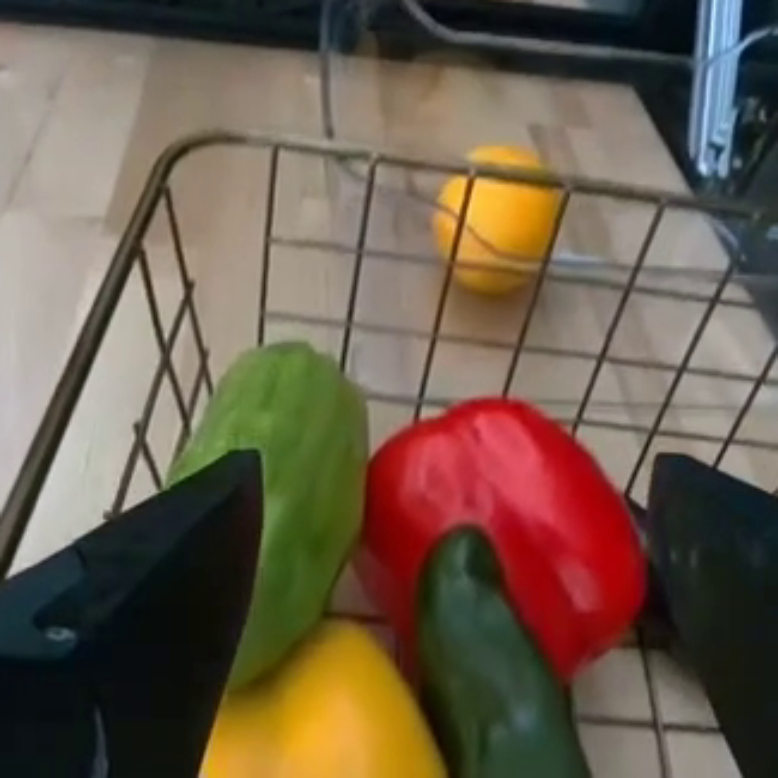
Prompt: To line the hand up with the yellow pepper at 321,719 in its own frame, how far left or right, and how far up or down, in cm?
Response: Aligning the claw with the yellow pepper at 321,719 in the tool frame takes 2.3 cm left and 6.6 cm down.

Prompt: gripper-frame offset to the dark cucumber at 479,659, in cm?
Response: The fingertips will meet the dark cucumber at 479,659 after a gripper-frame move of 1.0 cm right, 6.4 cm down and 3.9 cm forward.

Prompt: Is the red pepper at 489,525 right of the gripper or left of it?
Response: The side of the gripper that the red pepper at 489,525 is on is the right.

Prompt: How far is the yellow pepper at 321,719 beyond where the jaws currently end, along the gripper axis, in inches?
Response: The axial distance from the jaws to the yellow pepper at 321,719 is 0.9 in.

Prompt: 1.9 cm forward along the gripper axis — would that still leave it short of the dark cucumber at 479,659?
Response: yep

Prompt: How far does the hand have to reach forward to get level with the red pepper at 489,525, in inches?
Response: Projected onto the approach axis, the distance from the fingertips to the red pepper at 489,525 comes to 3.0 in.

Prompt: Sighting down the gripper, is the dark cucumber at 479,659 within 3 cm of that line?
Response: nope

